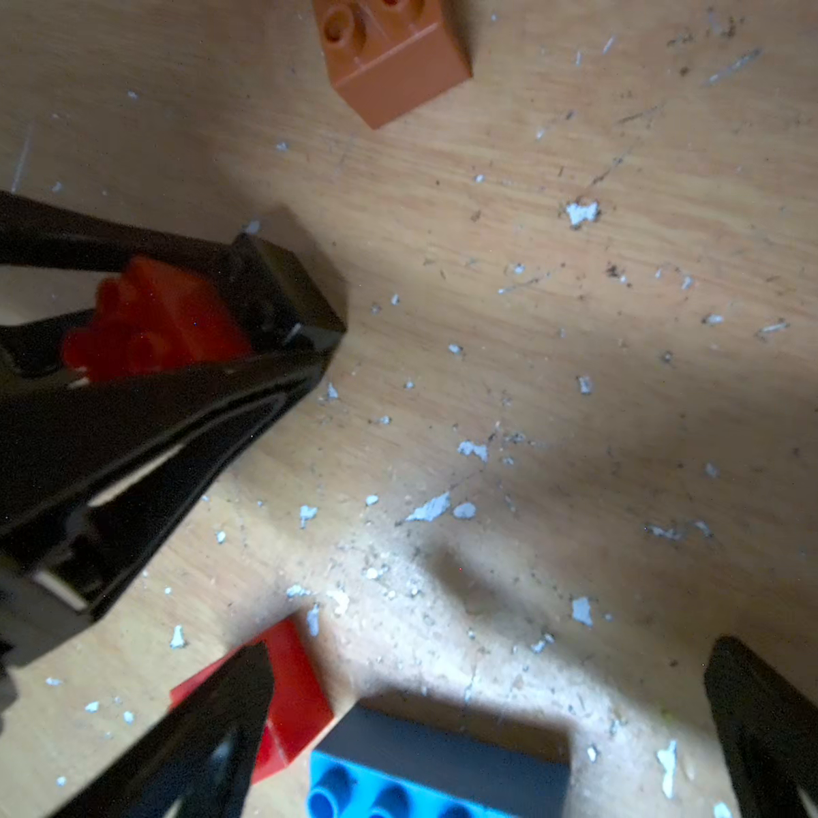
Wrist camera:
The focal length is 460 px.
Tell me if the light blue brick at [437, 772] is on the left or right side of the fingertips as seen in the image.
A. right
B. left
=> B.
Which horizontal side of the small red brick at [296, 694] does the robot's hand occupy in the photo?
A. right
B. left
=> A.
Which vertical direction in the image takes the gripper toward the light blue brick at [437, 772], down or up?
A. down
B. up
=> A.
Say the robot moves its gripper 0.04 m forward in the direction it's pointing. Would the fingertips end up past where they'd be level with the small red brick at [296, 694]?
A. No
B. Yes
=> B.
